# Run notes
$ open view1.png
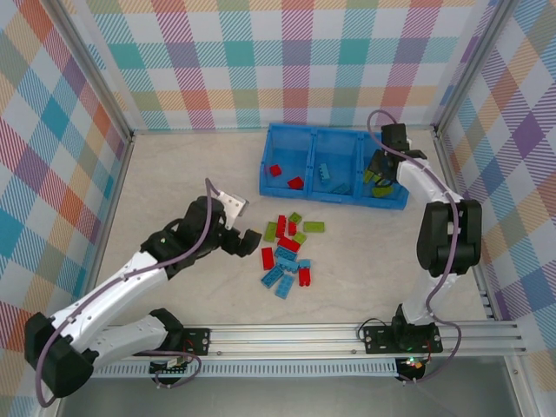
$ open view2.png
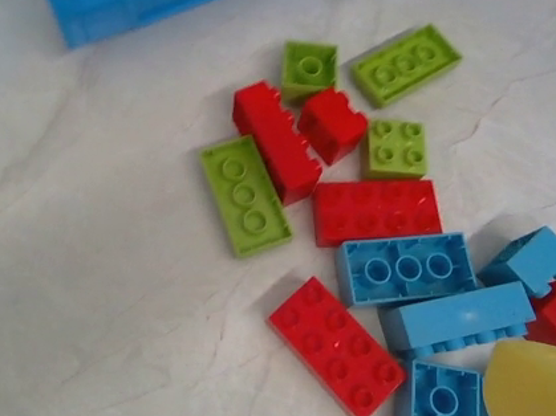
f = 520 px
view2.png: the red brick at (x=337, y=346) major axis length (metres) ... 0.063
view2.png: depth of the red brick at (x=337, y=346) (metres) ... 0.247
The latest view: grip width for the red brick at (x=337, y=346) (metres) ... 0.032
